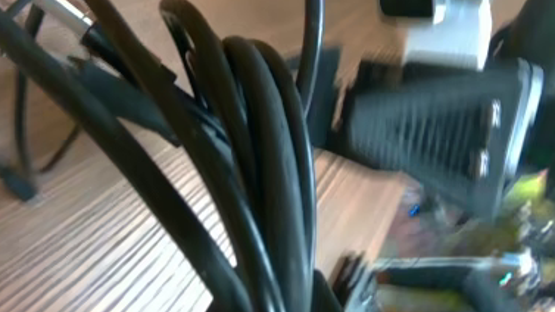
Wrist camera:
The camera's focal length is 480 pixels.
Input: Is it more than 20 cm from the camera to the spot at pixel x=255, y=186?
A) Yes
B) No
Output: B
